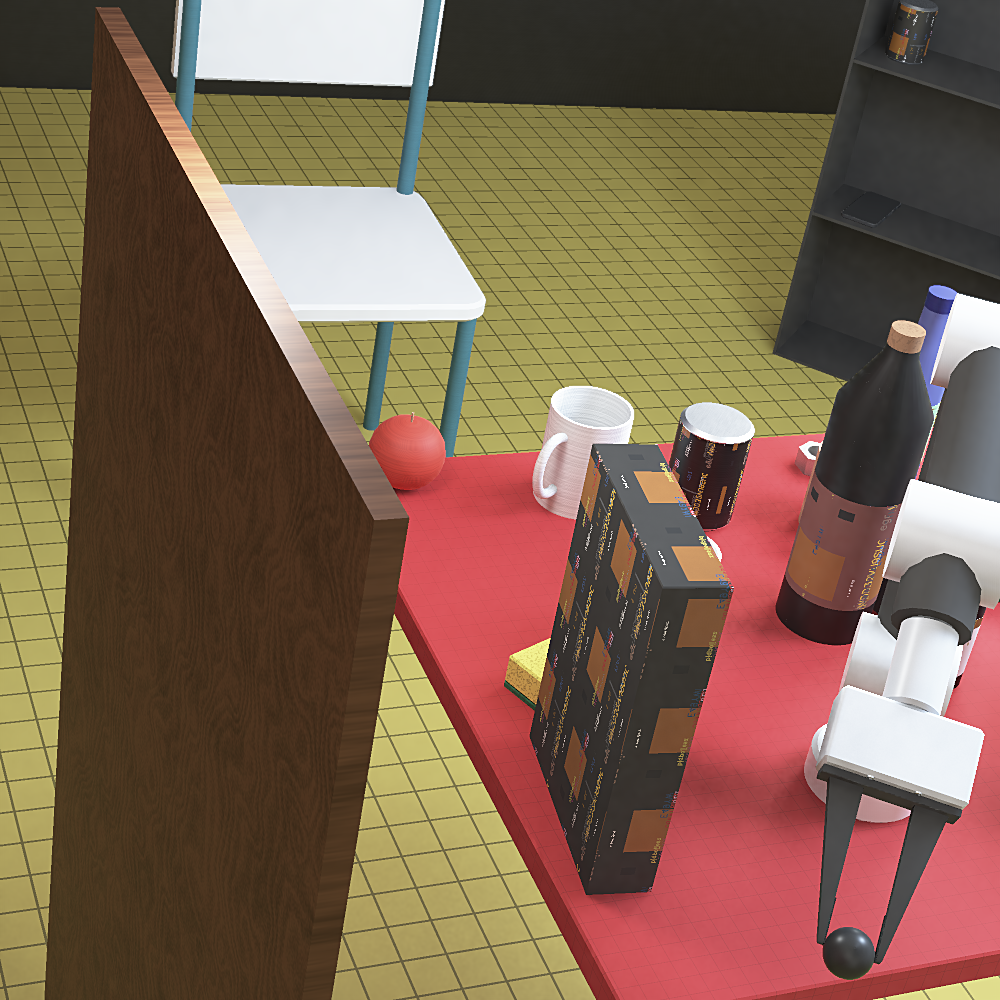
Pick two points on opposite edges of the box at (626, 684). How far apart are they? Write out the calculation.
Real size ≈ 32.4 cm
Endpoints: (583, 886), (672, 472)
Size in the image = √((672 − 583)² + (886 − 472)²) = 423 px
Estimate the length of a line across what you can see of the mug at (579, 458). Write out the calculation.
Real size ≈ 13.2 cm
Endpoints: (565, 516), (597, 388)
Size in the image = √((597 − 565)² + (516 − 388)²) = 132 px
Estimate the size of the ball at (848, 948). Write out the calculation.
Real size ≈ 3.4 cm
Endpoints: (848, 927), (848, 979)
Size in the image = 979 − 927 = 52 px
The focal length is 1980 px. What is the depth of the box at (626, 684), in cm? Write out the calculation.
Distance = focal length × real size / size in the image = 1980 × 32.4 / 423 = 151.7 cm
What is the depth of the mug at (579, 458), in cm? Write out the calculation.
Distance = focal length × real size / size in the image = 1980 × 13.2 / 132 = 198.0 cm
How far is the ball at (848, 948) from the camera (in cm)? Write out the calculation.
Distance = focal length × real size / size in the image = 1980 × 3.4 / 52 = 129.5 cm
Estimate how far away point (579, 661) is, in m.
1.53
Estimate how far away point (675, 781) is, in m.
1.46
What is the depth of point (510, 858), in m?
2.66
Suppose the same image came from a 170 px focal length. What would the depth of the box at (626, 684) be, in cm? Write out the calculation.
Distance = focal length × real size / size in the image = 170 × 32.4 / 423 = 13.0 cm
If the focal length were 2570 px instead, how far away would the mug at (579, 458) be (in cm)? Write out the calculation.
Distance = focal length × real size / size in the image = 2570 × 13.2 / 132 = 257.0 cm
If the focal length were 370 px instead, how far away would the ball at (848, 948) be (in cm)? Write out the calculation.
Distance = focal length × real size / size in the image = 370 × 3.4 / 52 = 24.2 cm
